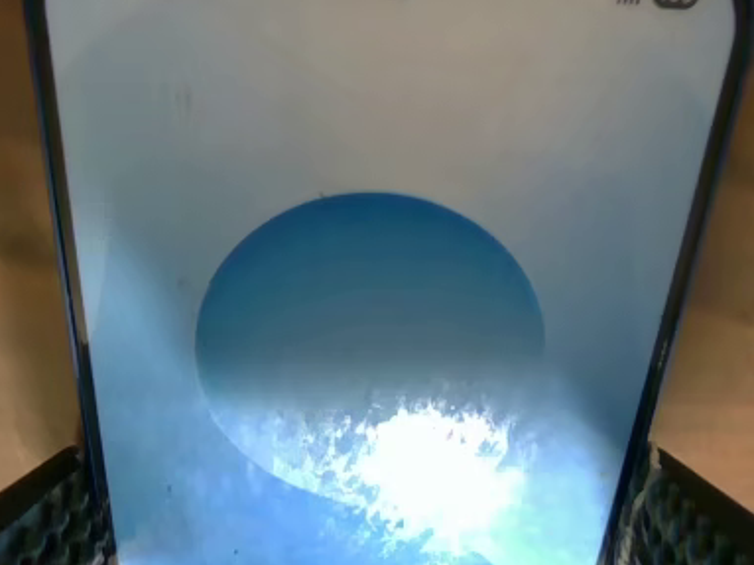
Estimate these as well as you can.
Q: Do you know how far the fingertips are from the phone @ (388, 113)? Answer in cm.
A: 5.8 cm
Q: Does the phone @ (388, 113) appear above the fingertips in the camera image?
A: yes
